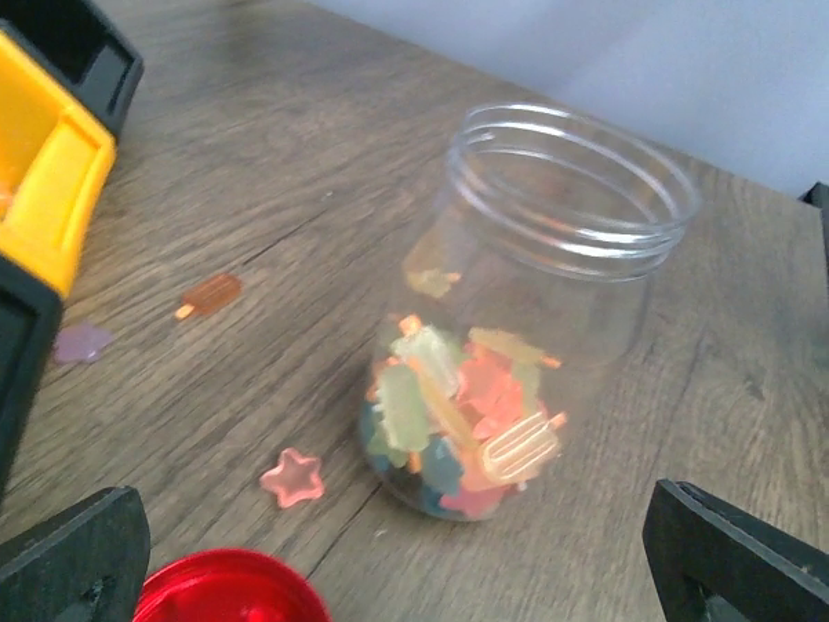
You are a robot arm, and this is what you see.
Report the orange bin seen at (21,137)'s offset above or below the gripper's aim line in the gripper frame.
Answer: 43 millimetres up.
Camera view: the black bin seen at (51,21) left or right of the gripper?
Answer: Left.
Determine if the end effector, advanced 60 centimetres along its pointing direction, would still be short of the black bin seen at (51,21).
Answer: No.
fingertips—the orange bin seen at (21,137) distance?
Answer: 278 millimetres.
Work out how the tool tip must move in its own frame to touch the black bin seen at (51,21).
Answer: 217 millimetres left, 102 millimetres up, 314 millimetres forward.
